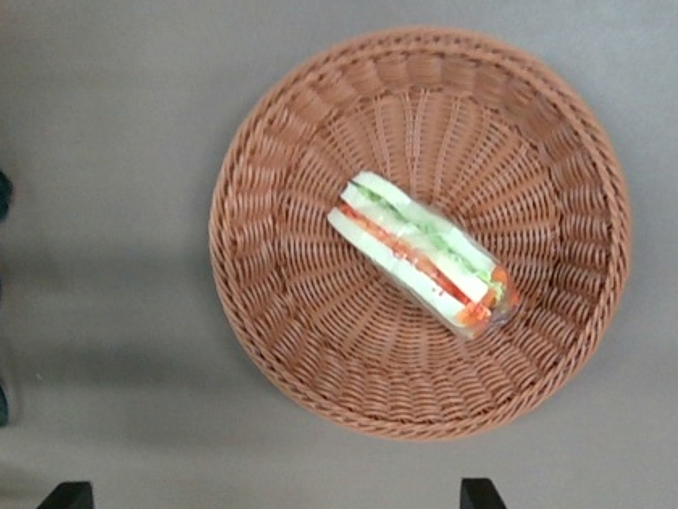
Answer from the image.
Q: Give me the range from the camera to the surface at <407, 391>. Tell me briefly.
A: Approximately 48.7 centimetres.
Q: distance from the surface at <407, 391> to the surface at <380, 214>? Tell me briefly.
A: Approximately 14.8 centimetres.
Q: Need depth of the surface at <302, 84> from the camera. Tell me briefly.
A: About 42.1 centimetres.
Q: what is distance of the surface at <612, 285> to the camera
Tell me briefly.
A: Approximately 42.7 centimetres.
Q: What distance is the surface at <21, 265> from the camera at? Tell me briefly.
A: It's about 53.0 centimetres away.
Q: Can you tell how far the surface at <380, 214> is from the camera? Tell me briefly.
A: It's about 43.3 centimetres away.
